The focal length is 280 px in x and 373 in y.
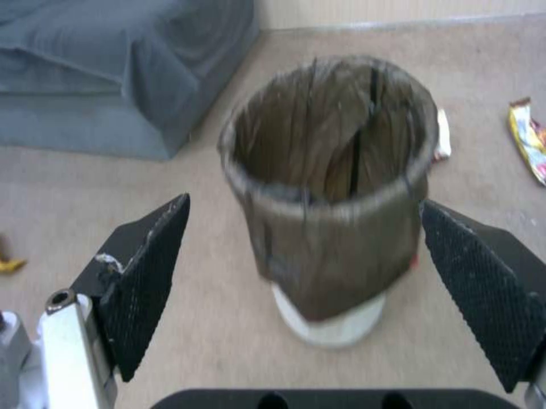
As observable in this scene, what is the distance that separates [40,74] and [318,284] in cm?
89.0

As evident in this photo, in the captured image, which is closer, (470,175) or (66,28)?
(470,175)

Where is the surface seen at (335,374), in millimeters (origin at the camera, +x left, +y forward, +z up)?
(-91, 412, -185)

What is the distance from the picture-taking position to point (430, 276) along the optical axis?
47.3cm

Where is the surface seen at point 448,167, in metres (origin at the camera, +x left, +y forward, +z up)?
(-0.385, 0.612, 0.067)

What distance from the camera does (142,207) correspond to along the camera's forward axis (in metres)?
0.73

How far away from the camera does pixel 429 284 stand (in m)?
0.47

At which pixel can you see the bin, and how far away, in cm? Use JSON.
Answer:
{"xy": [330, 193], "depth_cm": 49.2}

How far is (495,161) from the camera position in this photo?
59.9 cm

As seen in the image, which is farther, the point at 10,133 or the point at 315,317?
the point at 10,133

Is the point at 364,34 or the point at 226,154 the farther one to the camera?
the point at 364,34

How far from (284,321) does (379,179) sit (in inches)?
9.31

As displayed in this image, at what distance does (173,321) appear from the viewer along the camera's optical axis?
1.671ft

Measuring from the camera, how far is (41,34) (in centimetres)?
68.9

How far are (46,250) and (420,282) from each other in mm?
843

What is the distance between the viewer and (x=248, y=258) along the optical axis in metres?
0.57

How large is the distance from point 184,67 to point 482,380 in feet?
2.49

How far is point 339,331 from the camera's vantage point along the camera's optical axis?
415 mm
